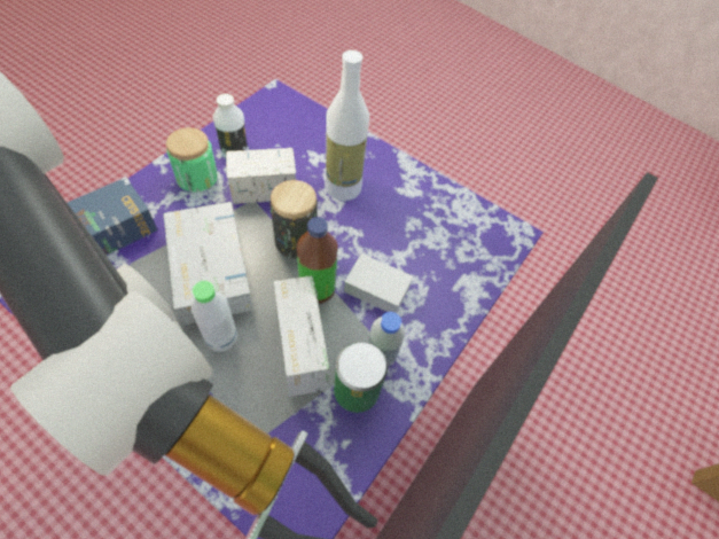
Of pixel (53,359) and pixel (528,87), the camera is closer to pixel (53,359).
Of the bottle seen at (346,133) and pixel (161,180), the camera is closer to the bottle seen at (346,133).
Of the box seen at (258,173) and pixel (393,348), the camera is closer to pixel (393,348).
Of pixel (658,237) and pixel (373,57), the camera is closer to pixel (658,237).
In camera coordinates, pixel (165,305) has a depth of 0.660m.
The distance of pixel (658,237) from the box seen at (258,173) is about 1.865m.
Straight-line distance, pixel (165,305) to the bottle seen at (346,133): 0.420m.
